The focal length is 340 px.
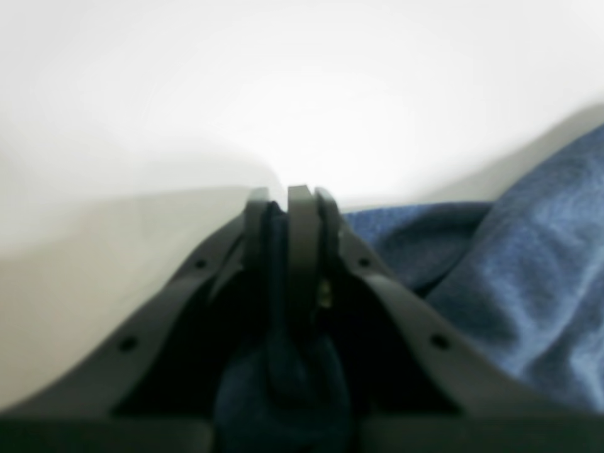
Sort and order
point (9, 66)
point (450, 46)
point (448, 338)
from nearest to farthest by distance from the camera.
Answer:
point (448, 338)
point (9, 66)
point (450, 46)

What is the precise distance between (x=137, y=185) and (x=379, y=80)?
10.1cm

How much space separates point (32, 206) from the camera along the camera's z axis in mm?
107

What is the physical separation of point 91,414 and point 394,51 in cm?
15.2

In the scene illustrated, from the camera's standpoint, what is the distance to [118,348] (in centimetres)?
5.9

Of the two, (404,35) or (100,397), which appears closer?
(100,397)

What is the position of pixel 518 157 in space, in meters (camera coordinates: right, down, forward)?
(0.096, -0.031, 0.155)

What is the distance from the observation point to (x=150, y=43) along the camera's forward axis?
0.384 ft

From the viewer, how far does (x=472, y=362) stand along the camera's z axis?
0.059 metres

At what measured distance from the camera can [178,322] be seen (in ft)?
0.216

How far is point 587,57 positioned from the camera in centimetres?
16.8

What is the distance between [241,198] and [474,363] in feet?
0.289

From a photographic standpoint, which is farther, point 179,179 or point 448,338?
point 179,179

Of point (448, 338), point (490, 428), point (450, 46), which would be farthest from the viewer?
point (450, 46)

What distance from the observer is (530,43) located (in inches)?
6.30

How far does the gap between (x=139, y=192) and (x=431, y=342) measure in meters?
0.099

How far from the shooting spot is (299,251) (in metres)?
0.090

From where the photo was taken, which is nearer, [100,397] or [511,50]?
[100,397]

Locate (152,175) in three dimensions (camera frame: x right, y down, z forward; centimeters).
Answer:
(-5.1, -1.7, 11.4)

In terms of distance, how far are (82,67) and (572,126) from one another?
207 millimetres

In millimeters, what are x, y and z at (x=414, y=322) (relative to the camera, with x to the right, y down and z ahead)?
(22, 19, 67)

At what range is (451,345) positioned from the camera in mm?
62
